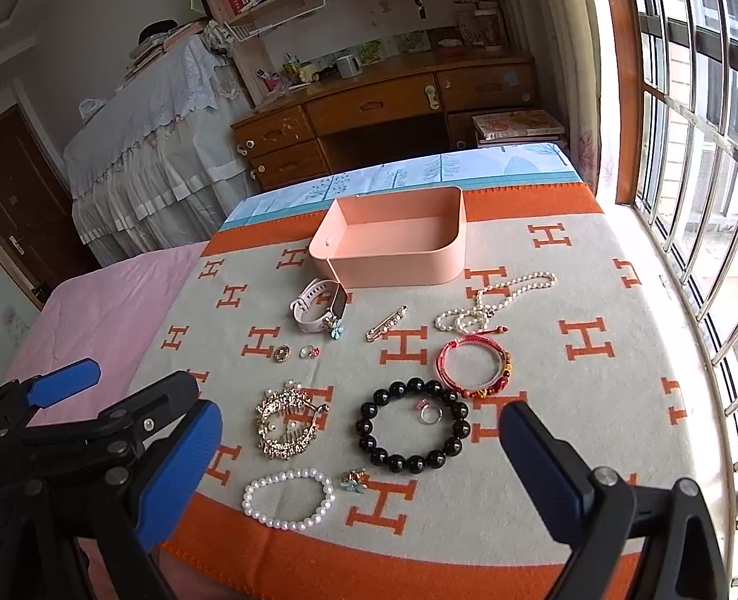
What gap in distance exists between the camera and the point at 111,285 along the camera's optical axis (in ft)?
3.324

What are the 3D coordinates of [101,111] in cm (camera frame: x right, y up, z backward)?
(-157.7, 112.7, -133.9)

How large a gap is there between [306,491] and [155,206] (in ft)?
5.590

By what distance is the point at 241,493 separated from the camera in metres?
0.263

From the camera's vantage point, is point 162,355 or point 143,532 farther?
point 162,355

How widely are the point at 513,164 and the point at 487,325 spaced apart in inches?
13.08

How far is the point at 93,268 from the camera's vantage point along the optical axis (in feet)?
6.876

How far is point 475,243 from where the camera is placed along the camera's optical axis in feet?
1.288

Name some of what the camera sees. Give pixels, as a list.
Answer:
- black bead bracelet (413,426)
- empty pink box (393,249)
- barred window (725,170)

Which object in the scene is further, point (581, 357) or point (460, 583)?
point (581, 357)

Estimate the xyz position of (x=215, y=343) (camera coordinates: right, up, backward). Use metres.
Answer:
(-0.200, -0.057, -0.416)

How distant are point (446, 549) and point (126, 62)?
224.5 cm

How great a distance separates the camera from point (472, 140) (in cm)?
110.5

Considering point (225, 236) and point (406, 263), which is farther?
point (225, 236)

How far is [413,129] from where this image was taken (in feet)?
4.377

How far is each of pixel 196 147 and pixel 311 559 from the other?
1.496 meters

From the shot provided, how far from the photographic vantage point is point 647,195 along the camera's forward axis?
2.495ft

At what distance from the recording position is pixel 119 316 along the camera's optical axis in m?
0.836
